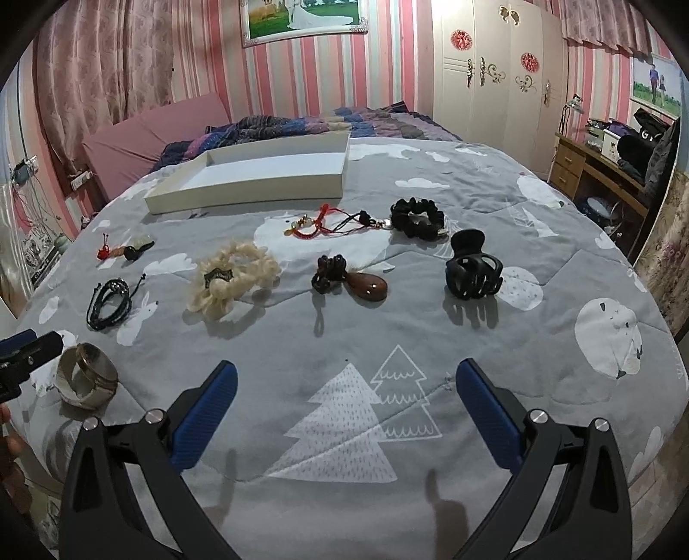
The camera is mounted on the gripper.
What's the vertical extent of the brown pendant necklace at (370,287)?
17 mm.
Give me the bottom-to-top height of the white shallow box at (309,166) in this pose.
35 mm.
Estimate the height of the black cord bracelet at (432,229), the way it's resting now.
20 mm.
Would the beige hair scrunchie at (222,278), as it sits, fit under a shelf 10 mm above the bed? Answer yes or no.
No.
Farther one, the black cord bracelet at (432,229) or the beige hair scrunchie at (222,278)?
The black cord bracelet.
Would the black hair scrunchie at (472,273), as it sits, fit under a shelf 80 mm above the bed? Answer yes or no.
Yes.
